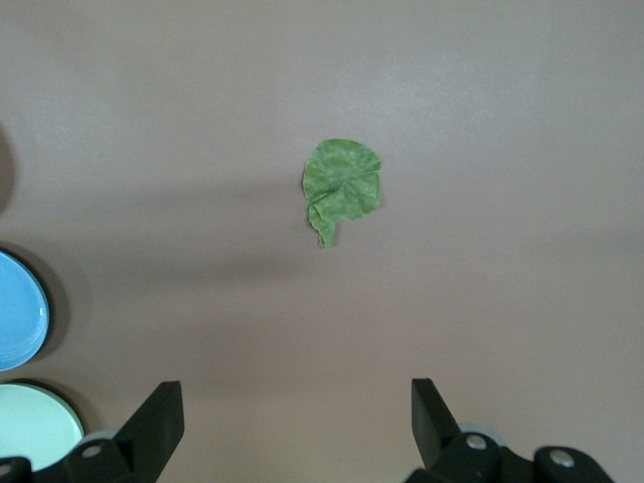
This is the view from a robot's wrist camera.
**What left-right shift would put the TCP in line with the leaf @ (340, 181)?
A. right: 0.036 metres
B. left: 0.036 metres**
A

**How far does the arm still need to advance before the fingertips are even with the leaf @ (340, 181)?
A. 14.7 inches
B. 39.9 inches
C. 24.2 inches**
A

